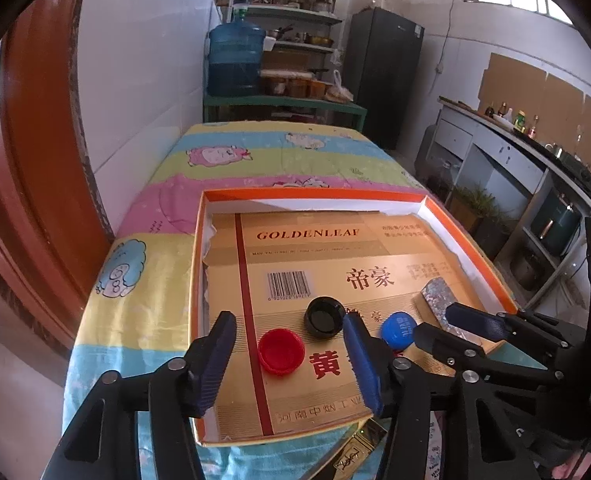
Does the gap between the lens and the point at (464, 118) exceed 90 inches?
no
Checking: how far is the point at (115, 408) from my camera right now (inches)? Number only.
1.8
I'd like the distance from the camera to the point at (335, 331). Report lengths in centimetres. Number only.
16.1
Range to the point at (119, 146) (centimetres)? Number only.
22.5
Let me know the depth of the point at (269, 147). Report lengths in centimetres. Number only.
45.6
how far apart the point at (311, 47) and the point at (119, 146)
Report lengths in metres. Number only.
2.158
